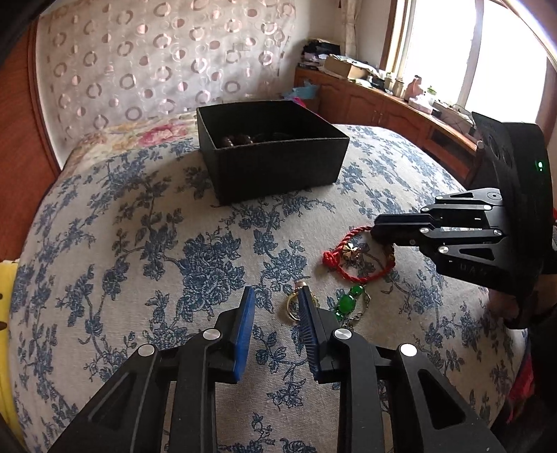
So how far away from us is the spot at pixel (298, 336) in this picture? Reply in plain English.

Relative to the camera, the spot at pixel (298, 336) sits at a depth of 4.7 in.

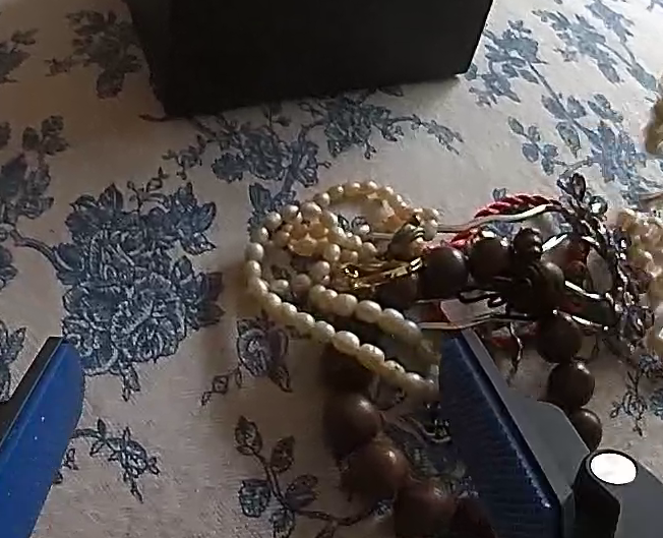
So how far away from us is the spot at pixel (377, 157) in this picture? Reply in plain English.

Relative to the camera, the spot at pixel (377, 157) sits at a depth of 8.3 in.

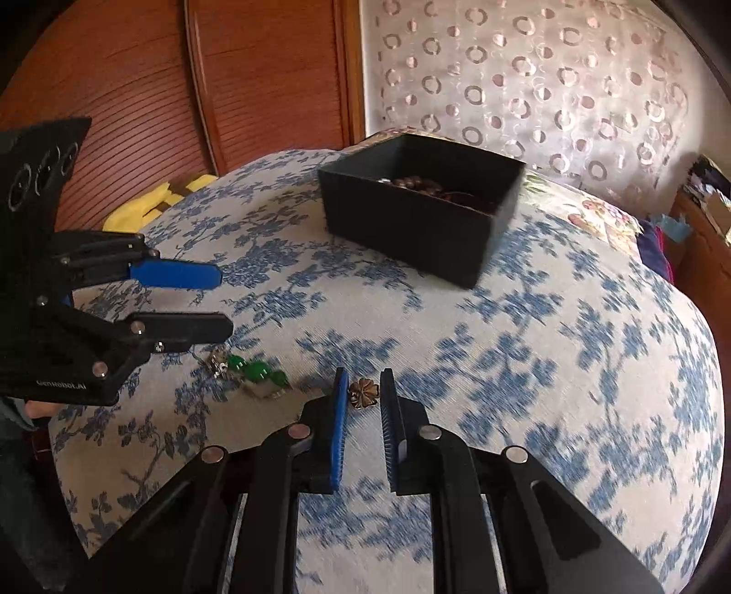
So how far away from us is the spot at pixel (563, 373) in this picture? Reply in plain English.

Relative to the camera, the spot at pixel (563, 373) sits at a depth of 5.1 in.

